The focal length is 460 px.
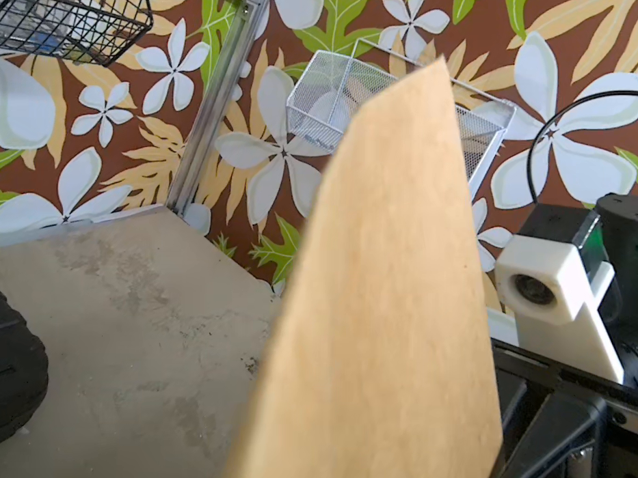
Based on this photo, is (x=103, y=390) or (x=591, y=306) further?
(x=103, y=390)

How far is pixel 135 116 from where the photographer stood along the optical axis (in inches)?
26.82

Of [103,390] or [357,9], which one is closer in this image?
[103,390]

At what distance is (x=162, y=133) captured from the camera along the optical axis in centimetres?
75.2

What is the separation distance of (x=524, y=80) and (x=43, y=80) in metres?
0.59

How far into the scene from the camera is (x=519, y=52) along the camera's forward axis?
1.940 ft

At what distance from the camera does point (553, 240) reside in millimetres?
209

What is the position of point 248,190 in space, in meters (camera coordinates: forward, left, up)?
(0.821, 0.125, 0.083)

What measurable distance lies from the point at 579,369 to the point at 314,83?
504 millimetres

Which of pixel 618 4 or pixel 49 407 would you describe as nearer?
pixel 49 407

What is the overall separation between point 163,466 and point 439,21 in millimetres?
605

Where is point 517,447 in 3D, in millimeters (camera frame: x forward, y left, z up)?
(200, -86, -84)

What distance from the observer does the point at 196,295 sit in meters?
0.66

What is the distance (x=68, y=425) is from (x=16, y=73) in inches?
13.81

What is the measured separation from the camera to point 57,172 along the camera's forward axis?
2.036ft

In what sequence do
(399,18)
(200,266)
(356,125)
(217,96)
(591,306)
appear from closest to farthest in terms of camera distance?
1. (356,125)
2. (591,306)
3. (399,18)
4. (200,266)
5. (217,96)

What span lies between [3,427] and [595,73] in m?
0.70

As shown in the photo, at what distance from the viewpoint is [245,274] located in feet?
2.49

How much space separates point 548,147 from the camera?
1.960ft

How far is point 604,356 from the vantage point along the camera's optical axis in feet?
0.71

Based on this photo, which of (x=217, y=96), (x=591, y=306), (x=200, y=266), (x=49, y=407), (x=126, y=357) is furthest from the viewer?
(x=217, y=96)

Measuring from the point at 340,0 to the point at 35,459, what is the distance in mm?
646

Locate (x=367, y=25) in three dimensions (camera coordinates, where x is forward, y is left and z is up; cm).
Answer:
(67.6, -7.4, 30.1)
